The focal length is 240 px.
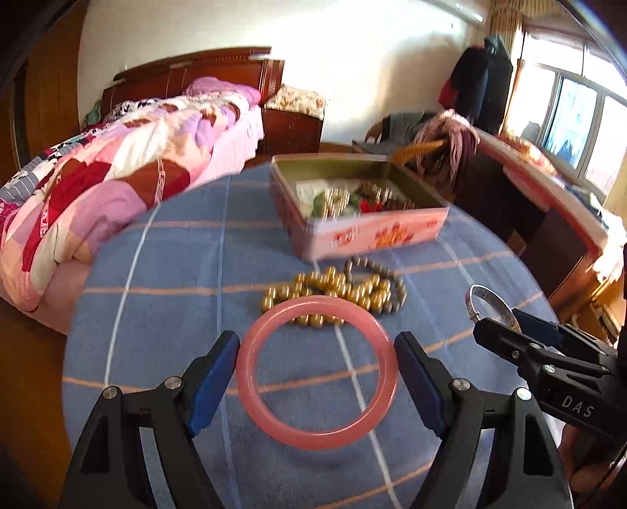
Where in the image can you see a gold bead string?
(325, 288)

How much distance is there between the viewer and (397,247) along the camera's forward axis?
27.3 centimetres

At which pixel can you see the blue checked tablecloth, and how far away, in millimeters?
[165,313], 164 millimeters

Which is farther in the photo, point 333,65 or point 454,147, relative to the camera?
point 333,65

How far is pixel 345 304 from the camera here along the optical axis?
12.2 cm

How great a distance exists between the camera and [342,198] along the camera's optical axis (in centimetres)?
26.5

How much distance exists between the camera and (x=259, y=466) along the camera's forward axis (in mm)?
105

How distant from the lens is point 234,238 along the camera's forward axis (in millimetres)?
240

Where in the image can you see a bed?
(118, 176)

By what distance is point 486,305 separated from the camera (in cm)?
22.5

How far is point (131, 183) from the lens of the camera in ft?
1.29

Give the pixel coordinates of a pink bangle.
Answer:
(274, 423)

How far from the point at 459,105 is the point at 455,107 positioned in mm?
71

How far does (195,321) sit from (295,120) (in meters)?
2.06

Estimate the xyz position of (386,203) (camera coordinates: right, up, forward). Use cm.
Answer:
(9.1, 8.5, 29.5)

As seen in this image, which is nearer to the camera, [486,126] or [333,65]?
[486,126]

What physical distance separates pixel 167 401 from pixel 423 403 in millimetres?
89

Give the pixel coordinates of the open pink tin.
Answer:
(376, 231)

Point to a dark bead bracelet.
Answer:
[400, 289]

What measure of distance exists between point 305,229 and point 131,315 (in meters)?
0.17

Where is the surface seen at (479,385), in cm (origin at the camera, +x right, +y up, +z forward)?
(14.2, -10.0, 15.6)

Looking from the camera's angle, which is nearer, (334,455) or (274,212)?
(334,455)

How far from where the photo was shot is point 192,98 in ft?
4.23
